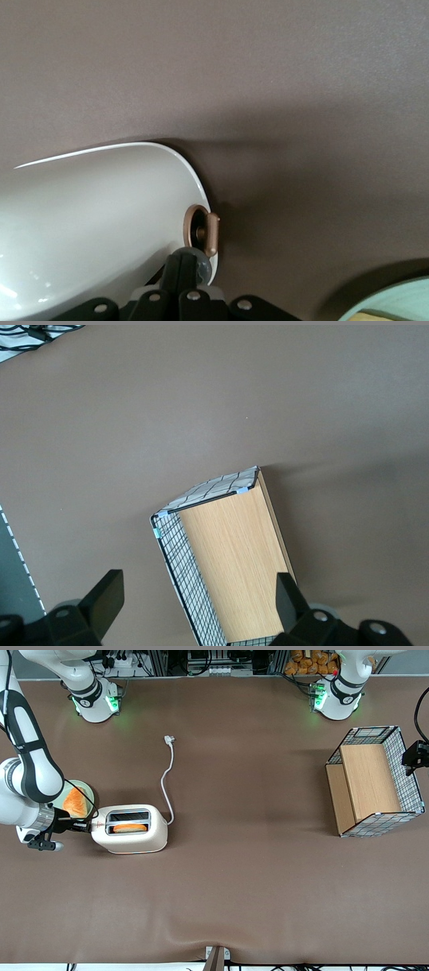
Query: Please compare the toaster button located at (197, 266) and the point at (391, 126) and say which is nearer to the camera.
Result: Measured from the camera, the closer of the toaster button located at (197, 266) and the point at (391, 126) is the toaster button located at (197, 266).
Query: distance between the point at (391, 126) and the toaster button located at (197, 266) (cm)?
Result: distance from the point at (391, 126) to the toaster button located at (197, 266) is roughly 14.7 centimetres
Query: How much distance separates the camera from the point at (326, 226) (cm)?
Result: By my estimate, the point at (326, 226) is 22.1 centimetres from the camera.
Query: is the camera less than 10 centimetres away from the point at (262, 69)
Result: Nope.
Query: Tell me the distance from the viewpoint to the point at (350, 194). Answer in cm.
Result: Seen from the camera, the point at (350, 194) lies at a depth of 21.1 centimetres.
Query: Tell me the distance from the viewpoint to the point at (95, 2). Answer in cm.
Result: From the lens, the point at (95, 2) is about 24.2 centimetres away.
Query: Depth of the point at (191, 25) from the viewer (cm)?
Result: In camera coordinates, the point at (191, 25) has a depth of 22.0 centimetres.
